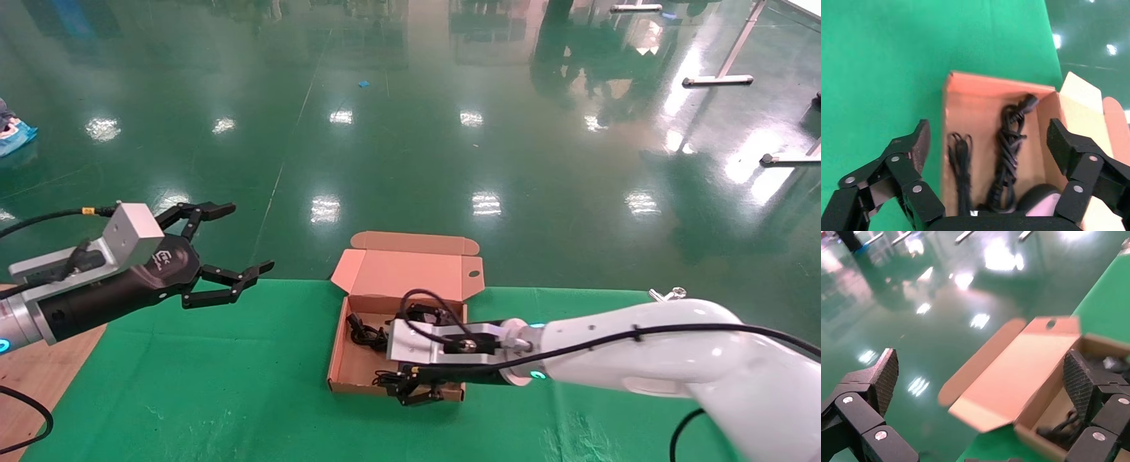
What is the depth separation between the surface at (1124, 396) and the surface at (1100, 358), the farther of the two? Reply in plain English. The extra depth of the surface at (1100, 358) over the surface at (1124, 396) is 426 millimeters.
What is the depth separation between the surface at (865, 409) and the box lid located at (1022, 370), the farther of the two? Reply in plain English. The extra depth of the box lid located at (1022, 370) over the surface at (865, 409) is 445 millimeters.
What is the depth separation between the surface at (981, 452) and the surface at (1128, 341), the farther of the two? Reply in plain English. The extra depth of the surface at (1128, 341) over the surface at (981, 452) is 79 millimeters.
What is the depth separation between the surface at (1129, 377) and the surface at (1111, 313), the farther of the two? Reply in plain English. The extra depth of the surface at (1111, 313) over the surface at (1129, 377) is 143 millimeters.
